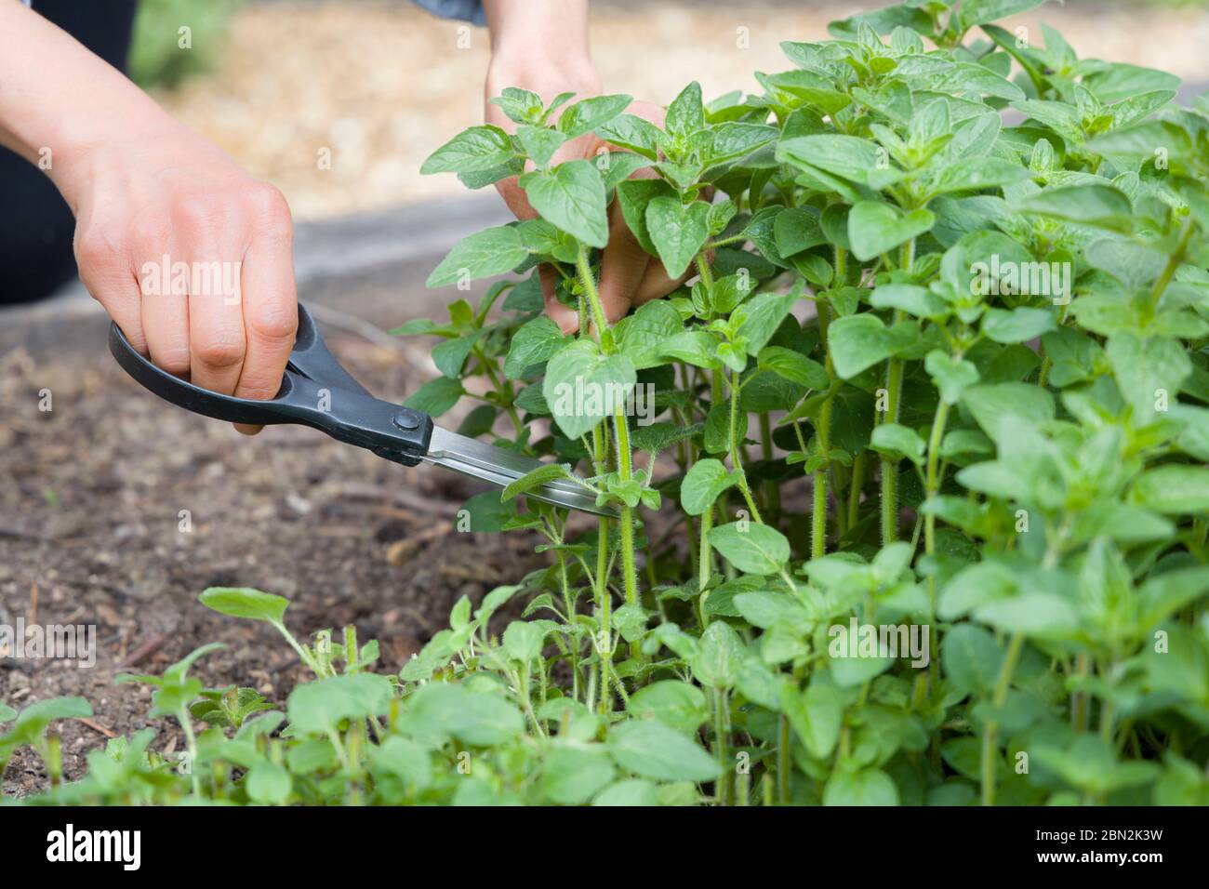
Find out if pixel column 599, row 380 is farther than 10 in from the camera
Write 1 for yes and 0 for no.
1
how far the scissors @ column 352, row 417 from the plant stem @ column 603, row 579
4.5 in.
Along the viewing direction, how far away is the plant stem @ column 603, row 579?
25.8 in.
Depth to the metal scissor blade, please.
26.6 in.
depth from camera for the scissors
25.7 in.
